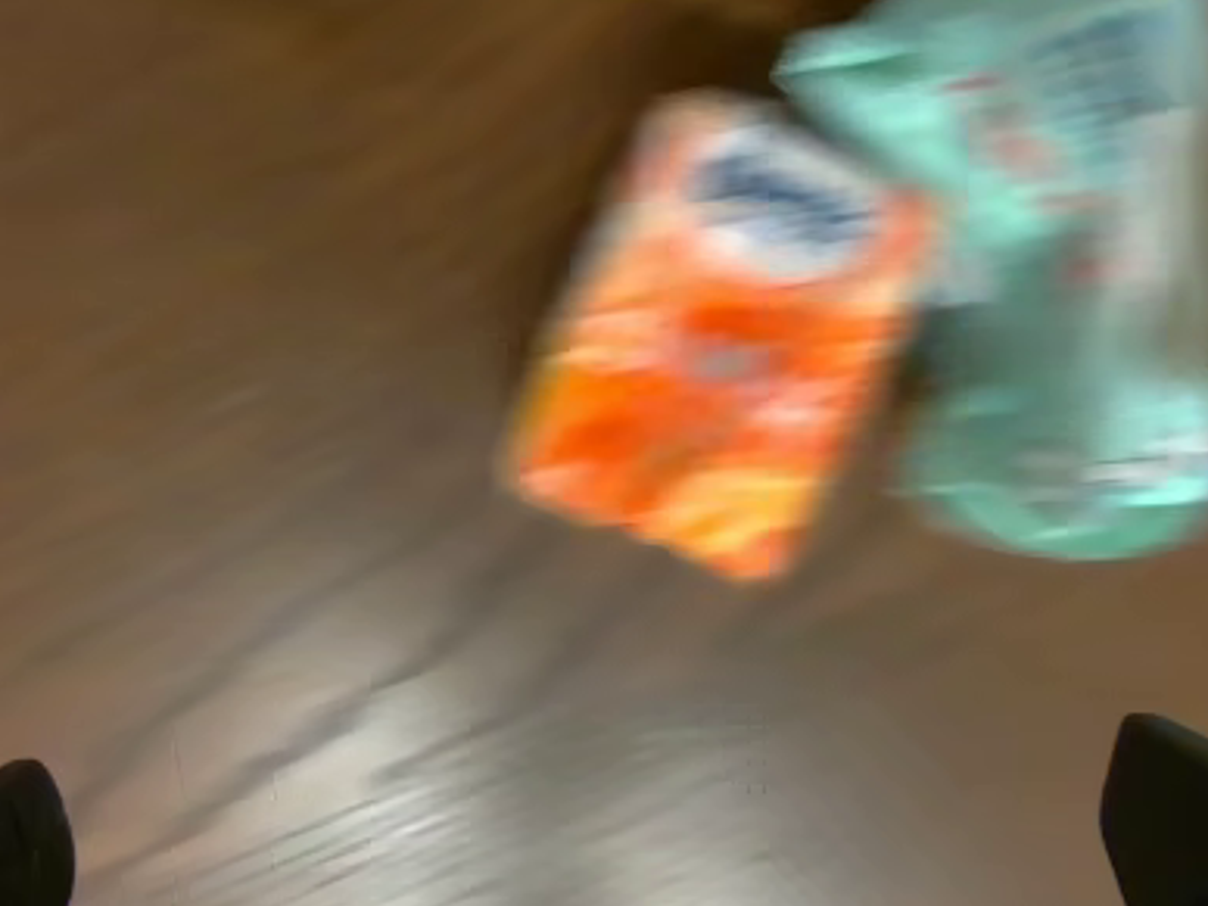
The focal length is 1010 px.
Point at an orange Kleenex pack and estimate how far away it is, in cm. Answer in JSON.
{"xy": [726, 328], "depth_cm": 17.8}
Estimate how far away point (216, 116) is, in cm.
18.8
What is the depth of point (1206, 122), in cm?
16.6
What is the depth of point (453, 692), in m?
0.22
